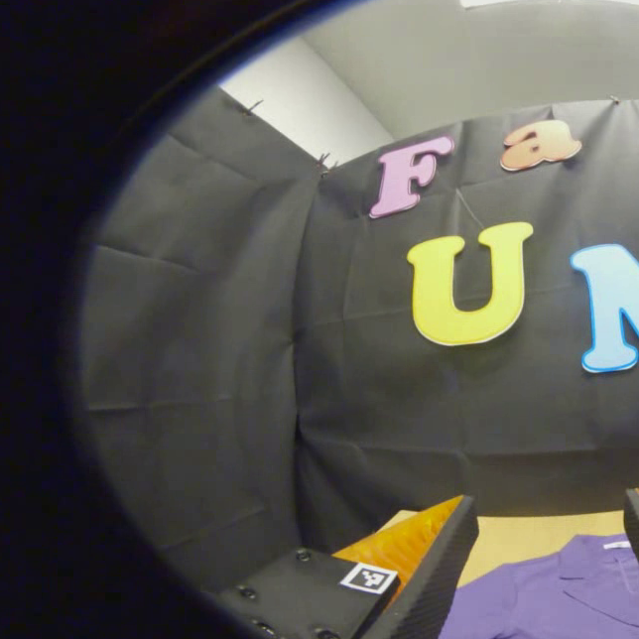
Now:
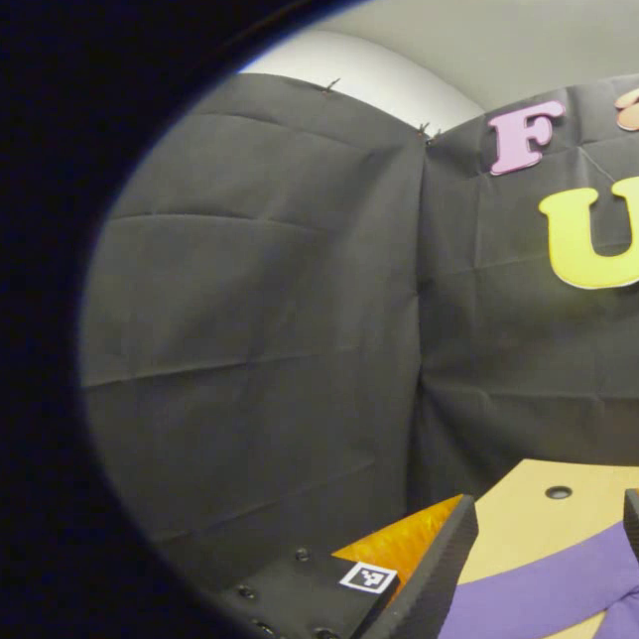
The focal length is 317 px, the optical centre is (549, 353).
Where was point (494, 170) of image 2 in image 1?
[373, 212]
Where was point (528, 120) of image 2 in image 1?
[415, 158]
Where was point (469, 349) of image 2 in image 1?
[340, 402]
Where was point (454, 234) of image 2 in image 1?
[330, 280]
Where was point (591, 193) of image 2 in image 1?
[458, 242]
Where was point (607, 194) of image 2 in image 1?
[474, 243]
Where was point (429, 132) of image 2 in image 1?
[327, 164]
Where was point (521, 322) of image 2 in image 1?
[384, 377]
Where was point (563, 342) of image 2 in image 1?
[422, 398]
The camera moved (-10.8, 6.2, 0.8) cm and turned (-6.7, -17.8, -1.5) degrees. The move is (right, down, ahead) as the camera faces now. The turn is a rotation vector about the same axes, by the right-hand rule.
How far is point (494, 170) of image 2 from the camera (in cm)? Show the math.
In image 1: (373, 212)
Lens distortion: too large to triangulate
Estimated depth ≈ 93.6 cm
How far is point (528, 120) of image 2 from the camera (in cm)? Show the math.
In image 1: (415, 158)
Lens distortion: too large to triangulate
Estimated depth ≈ 89.4 cm
